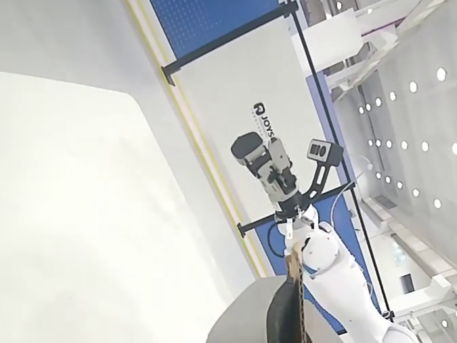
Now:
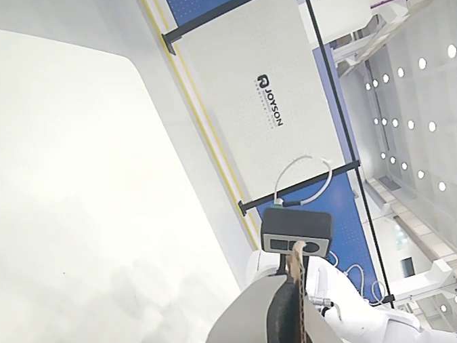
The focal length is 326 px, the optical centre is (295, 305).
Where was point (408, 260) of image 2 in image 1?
[407, 277]
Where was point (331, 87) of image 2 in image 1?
[324, 111]
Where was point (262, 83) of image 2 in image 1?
[258, 110]
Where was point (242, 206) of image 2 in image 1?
[241, 228]
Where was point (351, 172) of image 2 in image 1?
[347, 192]
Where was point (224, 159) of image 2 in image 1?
[223, 183]
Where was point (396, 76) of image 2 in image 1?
[388, 99]
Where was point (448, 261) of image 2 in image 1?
[447, 277]
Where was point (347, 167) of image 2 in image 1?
[343, 187]
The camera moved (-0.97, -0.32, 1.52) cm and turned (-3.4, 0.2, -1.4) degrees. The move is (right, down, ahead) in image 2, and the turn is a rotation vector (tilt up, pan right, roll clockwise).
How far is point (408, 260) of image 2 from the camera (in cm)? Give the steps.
Match in image 1: (407, 277)
Lens distortion: small
Without the rotation = (407, 277) rotated by (3.4, -0.2, 1.4) degrees = (407, 260)
Shift in x = 407 - 408 = -1 px, too small to triangulate
Depth by eye ≈ 682.9 cm
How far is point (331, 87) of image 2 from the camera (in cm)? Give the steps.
Match in image 1: (324, 111)
Lens distortion: too large to triangulate
Depth by eye ≈ 268.2 cm
